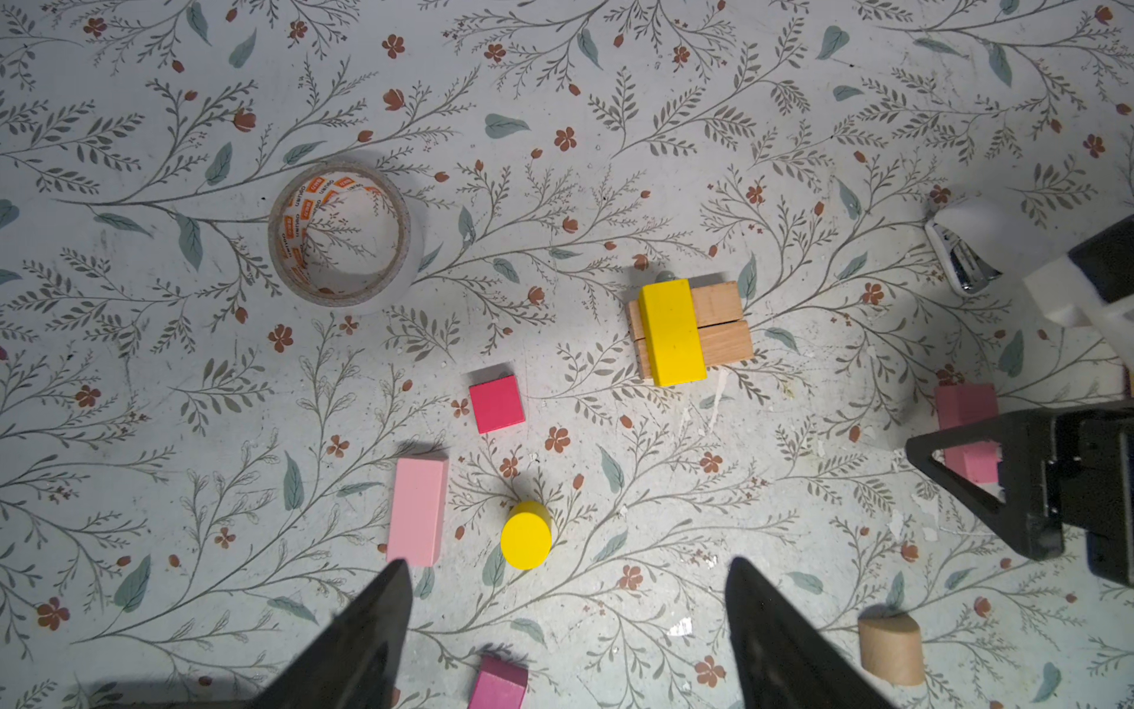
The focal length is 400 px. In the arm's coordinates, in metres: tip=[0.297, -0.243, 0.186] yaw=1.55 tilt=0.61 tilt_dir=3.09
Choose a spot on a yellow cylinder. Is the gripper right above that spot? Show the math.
Yellow cylinder: at (526, 535)
Going straight down, the gripper lands at: (558, 475)
Offset right in the picture ≈ -0.019 m
Offset up in the picture ≈ -0.027 m
Picture right, in the arm's axes = (cos(yaw), sin(yaw)) = (cos(1.55), sin(1.55)) = (0.021, 1.000)
Picture up, in the arm's axes = (-sin(yaw), cos(yaw)) = (-1.000, 0.021)
Move = offset right × picture right + offset up × picture up = -0.019 × (0.021, 1.000) + (-0.027) × (-1.000, 0.021) = (0.027, -0.020) m
Goal = tip + move = (0.297, -0.243) + (0.027, -0.020) = (0.324, -0.263) m
Length of the move = √(0.027² + (-0.020)²) = 0.034 m
Lined up (within 0.02 m)? 0.034 ≥ 0.02, so no
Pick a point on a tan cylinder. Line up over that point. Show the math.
Tan cylinder: at (890, 649)
Going straight down, the gripper lands at: (558, 475)
Offset right in the picture ≈ 0.207 m
Offset up in the picture ≈ -0.097 m
Picture right, in the arm's axes = (cos(yaw), sin(yaw)) = (cos(1.55), sin(1.55)) = (0.021, 1.000)
Picture up, in the arm's axes = (-sin(yaw), cos(yaw)) = (-1.000, 0.021)
Move = offset right × picture right + offset up × picture up = 0.207 × (0.021, 1.000) + (-0.097) × (-1.000, 0.021) = (0.101, 0.205) m
Goal = tip + move = (0.297, -0.243) + (0.101, 0.205) = (0.398, -0.038) m
Length of the move = √(0.101² + 0.205²) = 0.229 m
Lined up to begin with (within 0.02 m)? 0.229 ≥ 0.02, so no
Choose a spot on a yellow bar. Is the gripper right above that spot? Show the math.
Yellow bar: at (672, 331)
Going straight down, the gripper lands at: (558, 475)
Offset right in the picture ≈ 0.070 m
Offset up in the picture ≈ 0.085 m
Picture right, in the arm's axes = (cos(yaw), sin(yaw)) = (cos(1.55), sin(1.55)) = (0.021, 1.000)
Picture up, in the arm's axes = (-sin(yaw), cos(yaw)) = (-1.000, 0.021)
Move = offset right × picture right + offset up × picture up = 0.070 × (0.021, 1.000) + 0.085 × (-1.000, 0.021) = (-0.084, 0.072) m
Goal = tip + move = (0.297, -0.243) + (-0.084, 0.072) = (0.213, -0.171) m
Length of the move = √((-0.084)² + 0.072²) = 0.111 m
Lined up (within 0.02 m)? 0.111 ≥ 0.02, so no
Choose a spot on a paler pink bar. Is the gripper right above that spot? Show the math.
Paler pink bar: at (417, 510)
Going straight down, the gripper lands at: (558, 475)
Offset right in the picture ≈ -0.088 m
Offset up in the picture ≈ -0.017 m
Picture right, in the arm's axes = (cos(yaw), sin(yaw)) = (cos(1.55), sin(1.55)) = (0.021, 1.000)
Picture up, in the arm's axes = (-sin(yaw), cos(yaw)) = (-1.000, 0.021)
Move = offset right × picture right + offset up × picture up = -0.088 × (0.021, 1.000) + (-0.017) × (-1.000, 0.021) = (0.015, -0.088) m
Goal = tip + move = (0.297, -0.243) + (0.015, -0.088) = (0.312, -0.331) m
Length of the move = √(0.015² + (-0.088)²) = 0.089 m
Lined up (within 0.02 m)? 0.089 ≥ 0.02, so no
